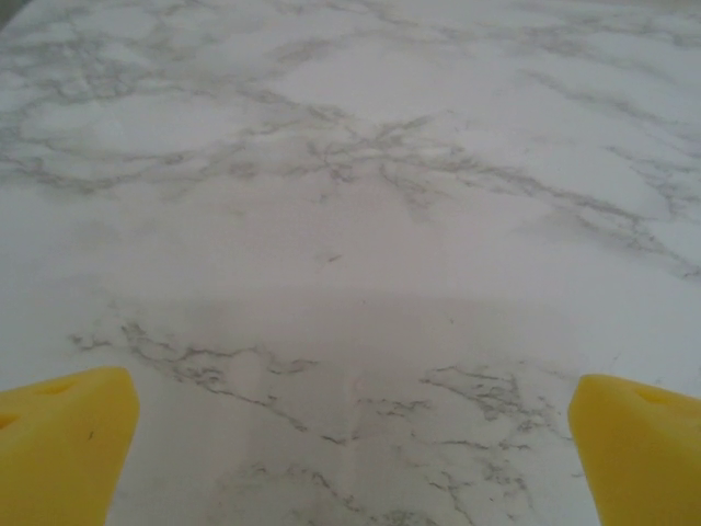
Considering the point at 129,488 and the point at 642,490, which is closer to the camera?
the point at 642,490

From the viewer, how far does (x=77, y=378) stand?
0.277 ft

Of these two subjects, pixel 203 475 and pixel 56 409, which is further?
pixel 203 475

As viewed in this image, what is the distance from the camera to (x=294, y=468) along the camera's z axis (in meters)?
0.146

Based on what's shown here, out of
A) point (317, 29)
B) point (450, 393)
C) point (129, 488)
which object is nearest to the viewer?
point (129, 488)

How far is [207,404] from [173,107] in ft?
0.589

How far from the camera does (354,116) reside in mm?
254

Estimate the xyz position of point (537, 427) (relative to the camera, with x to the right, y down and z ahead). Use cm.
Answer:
(7.0, 6.2, 15.7)

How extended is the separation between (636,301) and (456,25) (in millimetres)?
240

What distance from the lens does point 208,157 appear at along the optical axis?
0.752ft

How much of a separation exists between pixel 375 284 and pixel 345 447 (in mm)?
69

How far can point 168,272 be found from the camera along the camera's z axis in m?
0.188

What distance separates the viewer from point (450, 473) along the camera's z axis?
14.7 cm

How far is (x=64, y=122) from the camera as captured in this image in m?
0.240

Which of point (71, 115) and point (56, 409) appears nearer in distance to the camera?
point (56, 409)

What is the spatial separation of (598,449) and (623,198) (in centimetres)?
18.5

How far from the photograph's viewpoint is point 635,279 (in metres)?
0.197

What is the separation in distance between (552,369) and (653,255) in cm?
8.8

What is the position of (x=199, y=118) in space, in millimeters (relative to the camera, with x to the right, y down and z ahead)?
(-86, -83, 247)

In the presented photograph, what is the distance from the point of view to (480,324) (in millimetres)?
180

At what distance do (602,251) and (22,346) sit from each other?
257mm

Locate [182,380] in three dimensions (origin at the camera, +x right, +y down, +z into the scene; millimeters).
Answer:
(-63, 45, 161)

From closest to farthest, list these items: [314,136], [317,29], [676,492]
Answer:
1. [676,492]
2. [314,136]
3. [317,29]
